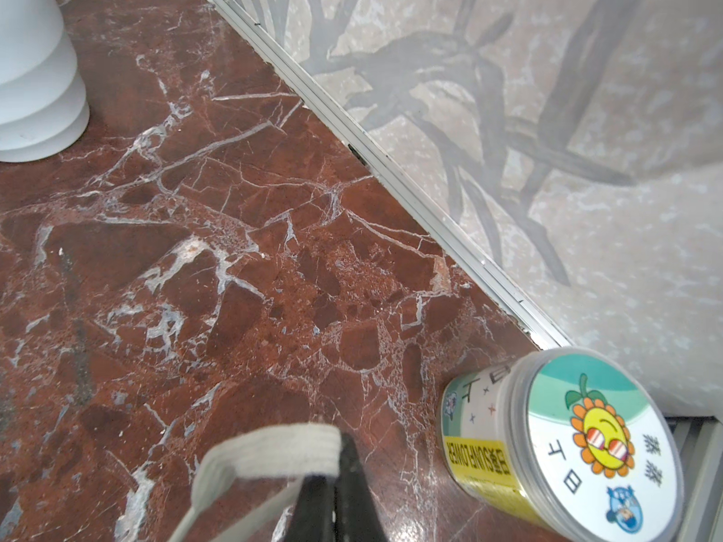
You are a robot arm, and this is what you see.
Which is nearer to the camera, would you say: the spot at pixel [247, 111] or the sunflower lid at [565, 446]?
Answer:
The sunflower lid at [565, 446]
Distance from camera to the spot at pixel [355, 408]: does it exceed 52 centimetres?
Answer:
No
